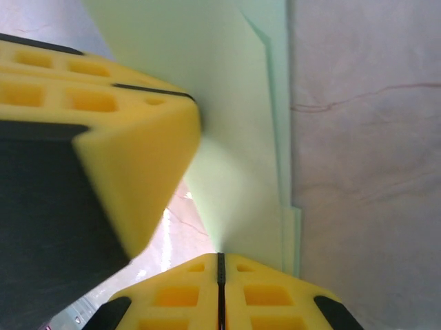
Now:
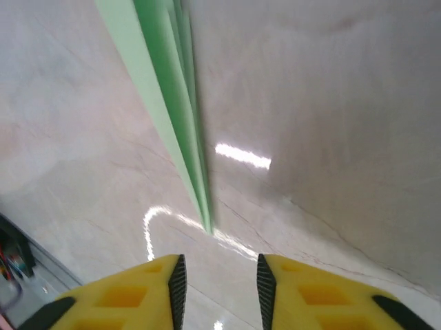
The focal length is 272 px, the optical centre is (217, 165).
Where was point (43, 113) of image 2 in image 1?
hidden
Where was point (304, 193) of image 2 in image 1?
out of view
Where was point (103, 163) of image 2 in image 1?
hidden
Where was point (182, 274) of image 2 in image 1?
on the gripper
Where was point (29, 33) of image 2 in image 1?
hidden
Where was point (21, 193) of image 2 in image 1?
hidden
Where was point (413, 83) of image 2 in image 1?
out of view
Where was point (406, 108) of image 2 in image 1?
out of view
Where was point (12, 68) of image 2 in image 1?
hidden
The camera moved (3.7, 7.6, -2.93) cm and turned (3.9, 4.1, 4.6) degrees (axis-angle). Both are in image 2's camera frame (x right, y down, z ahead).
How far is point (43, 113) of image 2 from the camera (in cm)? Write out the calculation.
Same point in image 1: hidden, so can't triangulate
Depth: about 18.8 cm
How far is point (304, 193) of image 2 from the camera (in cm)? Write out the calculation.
Same point in image 1: out of view, so can't triangulate
Depth: about 9.8 cm
